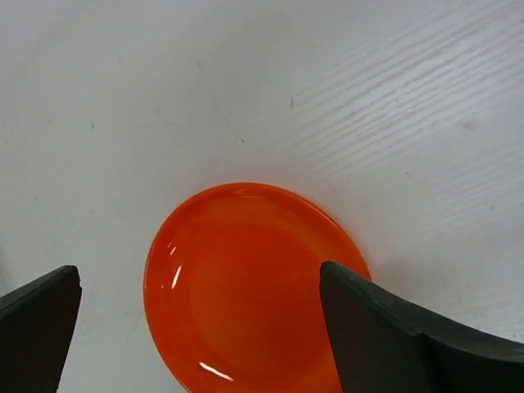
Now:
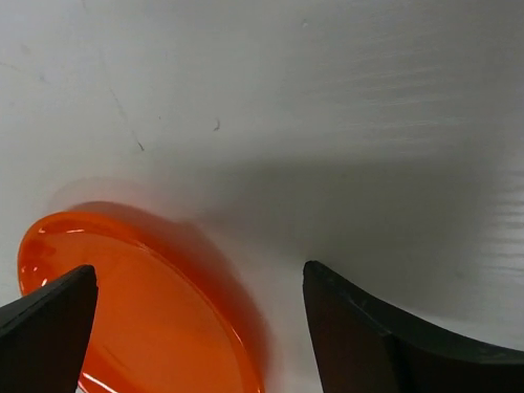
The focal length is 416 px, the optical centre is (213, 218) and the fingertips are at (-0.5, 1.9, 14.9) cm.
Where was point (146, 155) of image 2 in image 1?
[246, 144]
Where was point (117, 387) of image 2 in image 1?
[225, 369]
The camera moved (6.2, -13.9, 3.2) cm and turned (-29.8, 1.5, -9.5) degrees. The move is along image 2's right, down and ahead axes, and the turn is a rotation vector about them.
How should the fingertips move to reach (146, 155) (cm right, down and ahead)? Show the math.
Match in image 1: (246, 144)
Lens distortion: small
Corrected for the turn = (246, 144) rotated by (29.8, -1.5, 9.5) degrees = (279, -119)
Parallax in y = -119 - 155 = -274 px
Pixels from centre = -119 - 218 = -337 px
Depth = (focal length * move down - pixels from centre * move ahead) / parallax = (416 * (-13.9) - (-337) * 3.2) / (-274) = (-5782.4 - (-1078.4)) / (-274) = -4704 / (-274) = 17.2 cm
Right of the camera = (x - centre x) * depth / focal length = (146 - 213) * 17.2 / 416 = -2.8 cm
Down from the camera = (y - centre y) * depth / focal length = (155 - 218) * 17.2 / 416 = -2.6 cm
Offset = (right, down, depth) - fingertips = (-2.8, -2.6, 17.2) - (-0.5, 1.9, 14.9) = (-2.3, -4.5, 2.3) cm
If I closed now, would that point be between the fingertips? no
